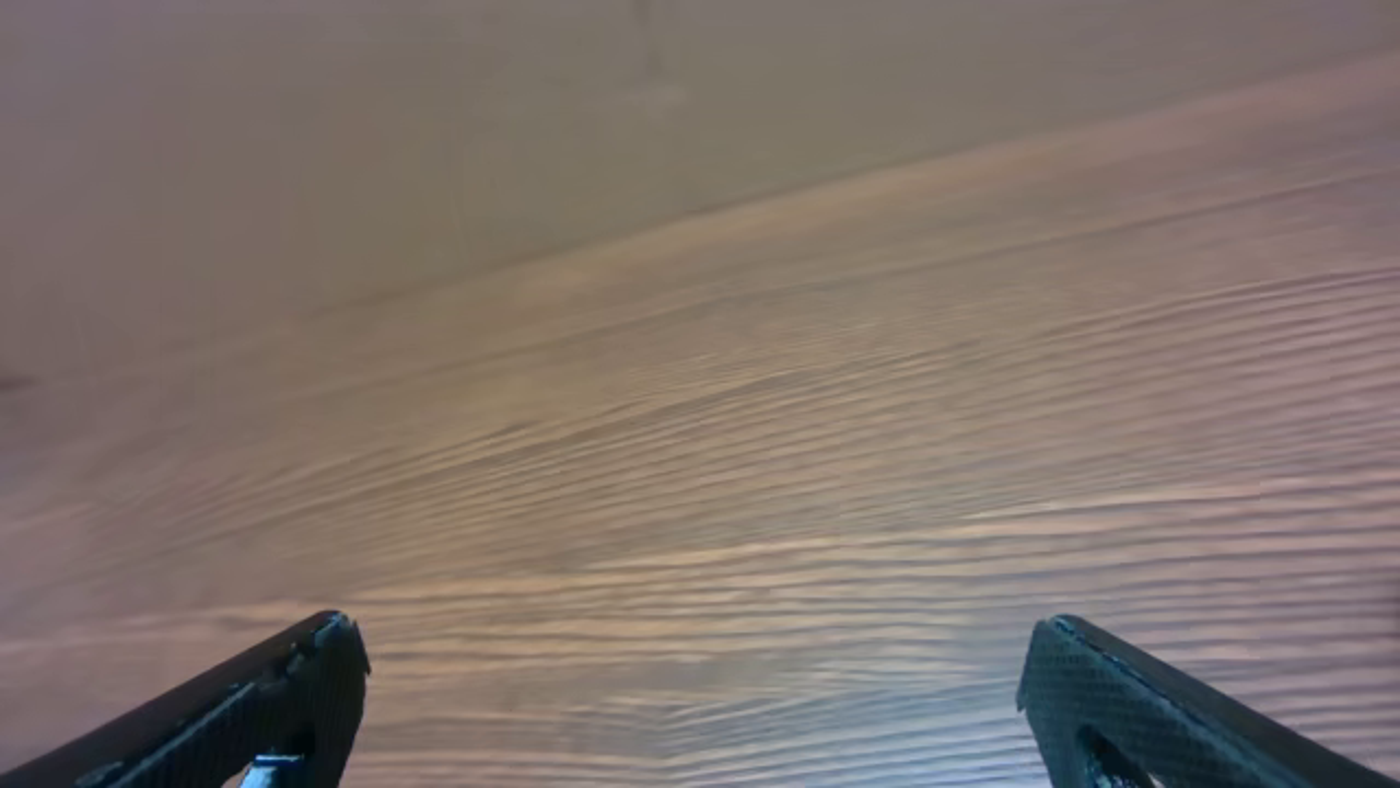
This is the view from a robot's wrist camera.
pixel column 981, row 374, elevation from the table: 0 centimeters.
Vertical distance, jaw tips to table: 16 centimeters.
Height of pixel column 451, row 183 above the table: 9 centimeters.
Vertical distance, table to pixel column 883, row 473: 0 centimeters.
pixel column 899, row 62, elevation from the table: 8 centimeters.
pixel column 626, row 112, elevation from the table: 10 centimeters.
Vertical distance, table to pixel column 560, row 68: 15 centimeters.
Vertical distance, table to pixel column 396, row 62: 19 centimeters.
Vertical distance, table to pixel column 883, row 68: 8 centimeters.
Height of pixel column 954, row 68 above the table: 6 centimeters.
